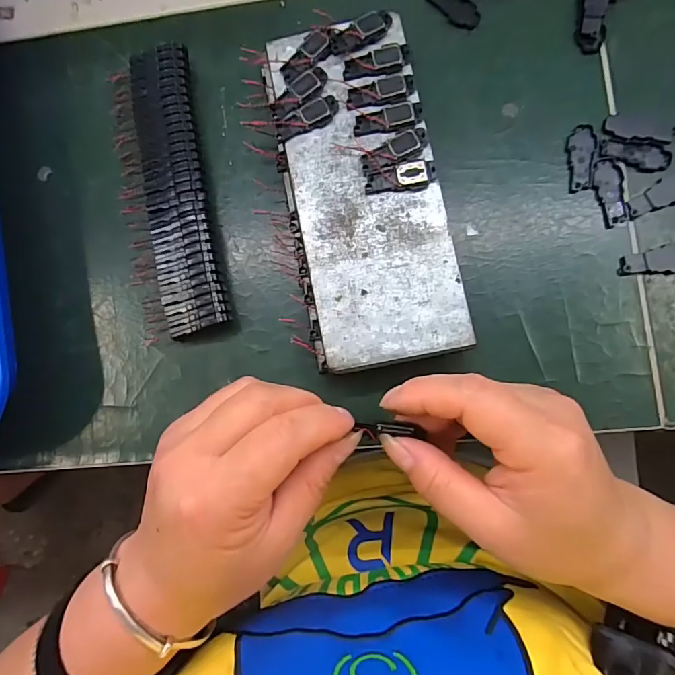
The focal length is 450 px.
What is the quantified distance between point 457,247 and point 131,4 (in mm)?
280

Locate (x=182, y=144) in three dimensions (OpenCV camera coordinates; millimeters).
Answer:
(-95, -118, 274)

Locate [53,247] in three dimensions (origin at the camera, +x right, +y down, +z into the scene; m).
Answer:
(-0.186, -0.059, 0.294)

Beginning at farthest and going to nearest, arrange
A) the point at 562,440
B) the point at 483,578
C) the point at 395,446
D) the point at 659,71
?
the point at 659,71
the point at 483,578
the point at 395,446
the point at 562,440

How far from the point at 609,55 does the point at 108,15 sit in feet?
1.083

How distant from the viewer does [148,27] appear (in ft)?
1.002

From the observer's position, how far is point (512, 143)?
0.271 meters

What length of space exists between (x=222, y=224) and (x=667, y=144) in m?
0.268

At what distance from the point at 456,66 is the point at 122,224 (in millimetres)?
233

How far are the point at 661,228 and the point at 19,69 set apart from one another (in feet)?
1.411

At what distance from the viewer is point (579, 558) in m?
0.173

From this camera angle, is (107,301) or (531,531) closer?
(531,531)

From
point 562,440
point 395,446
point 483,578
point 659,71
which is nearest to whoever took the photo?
point 562,440

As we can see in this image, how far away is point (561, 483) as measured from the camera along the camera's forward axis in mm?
164

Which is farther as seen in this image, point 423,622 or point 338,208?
point 338,208

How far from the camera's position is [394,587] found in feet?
0.794

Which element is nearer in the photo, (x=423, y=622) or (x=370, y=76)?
(x=423, y=622)

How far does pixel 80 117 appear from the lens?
0.303 metres

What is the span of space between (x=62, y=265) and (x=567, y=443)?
304 millimetres

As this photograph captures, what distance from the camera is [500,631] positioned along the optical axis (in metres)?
0.204

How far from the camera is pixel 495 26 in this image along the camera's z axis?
0.281 meters

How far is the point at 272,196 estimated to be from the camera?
0.945ft

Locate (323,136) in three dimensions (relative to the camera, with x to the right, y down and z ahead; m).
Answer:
(-0.008, -0.114, 0.254)
